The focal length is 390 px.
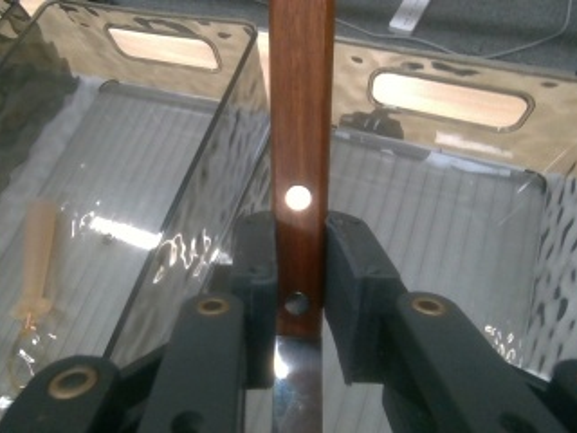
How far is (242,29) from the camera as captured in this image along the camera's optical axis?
0.225 metres

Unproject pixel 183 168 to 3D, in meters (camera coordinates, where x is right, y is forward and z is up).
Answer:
(-0.076, 0.276, 0.034)

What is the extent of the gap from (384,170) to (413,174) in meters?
0.018

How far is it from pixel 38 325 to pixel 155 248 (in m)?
0.131

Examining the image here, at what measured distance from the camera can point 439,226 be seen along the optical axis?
247 millimetres

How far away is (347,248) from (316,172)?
17 mm

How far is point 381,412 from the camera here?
20.7 cm

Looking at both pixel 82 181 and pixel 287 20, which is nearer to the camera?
pixel 287 20

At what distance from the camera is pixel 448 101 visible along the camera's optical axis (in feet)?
0.750

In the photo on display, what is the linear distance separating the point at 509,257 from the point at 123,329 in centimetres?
21.3

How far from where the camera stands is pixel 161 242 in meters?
0.175

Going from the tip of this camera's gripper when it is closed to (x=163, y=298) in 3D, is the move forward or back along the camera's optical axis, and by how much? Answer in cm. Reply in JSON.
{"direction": "forward", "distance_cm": 7.7}

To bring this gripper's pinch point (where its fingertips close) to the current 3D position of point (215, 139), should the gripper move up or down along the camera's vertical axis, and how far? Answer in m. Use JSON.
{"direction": "up", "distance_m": 0.047}

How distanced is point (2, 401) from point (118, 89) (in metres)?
0.235

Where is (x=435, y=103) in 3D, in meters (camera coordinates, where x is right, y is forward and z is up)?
(0.085, 0.233, 0.066)

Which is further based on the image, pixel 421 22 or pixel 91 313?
pixel 421 22

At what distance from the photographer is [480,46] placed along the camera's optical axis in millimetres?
1161

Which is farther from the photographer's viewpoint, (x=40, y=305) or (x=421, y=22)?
(x=421, y=22)

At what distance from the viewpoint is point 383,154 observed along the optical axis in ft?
0.884

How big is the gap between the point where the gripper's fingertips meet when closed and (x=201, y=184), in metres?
0.101

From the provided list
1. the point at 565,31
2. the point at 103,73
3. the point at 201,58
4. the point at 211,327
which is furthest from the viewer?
the point at 565,31

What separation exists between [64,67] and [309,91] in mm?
276

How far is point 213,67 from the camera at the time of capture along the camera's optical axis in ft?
0.882

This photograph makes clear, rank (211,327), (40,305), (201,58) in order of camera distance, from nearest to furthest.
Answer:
(211,327)
(40,305)
(201,58)

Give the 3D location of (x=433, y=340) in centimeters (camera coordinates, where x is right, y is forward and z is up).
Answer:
(2.2, 6.2, -1.9)

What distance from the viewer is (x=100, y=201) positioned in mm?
272

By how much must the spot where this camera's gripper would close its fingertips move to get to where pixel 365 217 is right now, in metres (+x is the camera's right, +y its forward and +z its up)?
(0.047, 0.141, 0.006)
